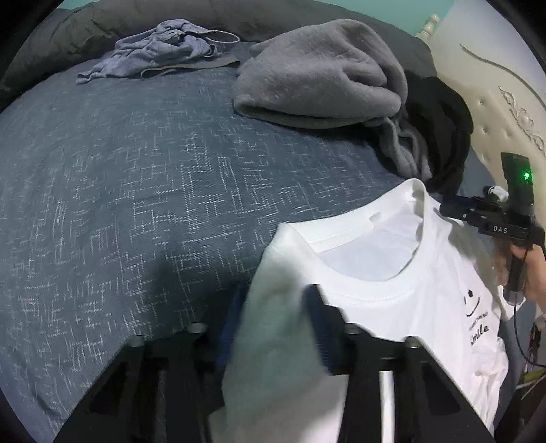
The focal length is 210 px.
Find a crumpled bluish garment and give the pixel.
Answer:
[164, 48]

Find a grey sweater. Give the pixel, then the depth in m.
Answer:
(317, 78), 0.149 m

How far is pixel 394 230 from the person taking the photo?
7.13 inches

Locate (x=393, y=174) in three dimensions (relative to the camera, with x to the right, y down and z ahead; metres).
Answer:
(0.165, -0.078, 0.245)

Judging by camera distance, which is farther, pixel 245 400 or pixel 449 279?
pixel 449 279

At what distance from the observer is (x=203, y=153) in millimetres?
159

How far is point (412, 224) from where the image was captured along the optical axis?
0.635ft

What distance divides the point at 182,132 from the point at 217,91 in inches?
3.81

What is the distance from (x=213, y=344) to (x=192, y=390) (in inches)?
0.89

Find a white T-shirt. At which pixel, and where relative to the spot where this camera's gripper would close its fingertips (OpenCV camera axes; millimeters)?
(392, 306), offset (95, 25, 10)

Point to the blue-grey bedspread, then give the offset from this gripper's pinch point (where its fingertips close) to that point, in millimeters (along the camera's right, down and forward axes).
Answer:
(136, 187), offset (-99, -67, -2)

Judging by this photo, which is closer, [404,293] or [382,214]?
[404,293]

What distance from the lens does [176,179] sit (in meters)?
0.141

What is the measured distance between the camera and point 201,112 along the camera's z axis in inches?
7.28

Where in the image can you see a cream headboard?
(505, 102)

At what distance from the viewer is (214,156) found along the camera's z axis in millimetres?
161

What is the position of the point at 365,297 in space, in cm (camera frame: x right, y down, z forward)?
(6.9, 4.9, 14.0)

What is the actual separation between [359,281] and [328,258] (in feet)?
0.101

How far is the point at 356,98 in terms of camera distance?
0.162 meters

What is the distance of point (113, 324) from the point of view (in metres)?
0.086

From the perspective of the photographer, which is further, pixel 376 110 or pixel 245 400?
pixel 376 110

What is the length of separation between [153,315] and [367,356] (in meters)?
0.107
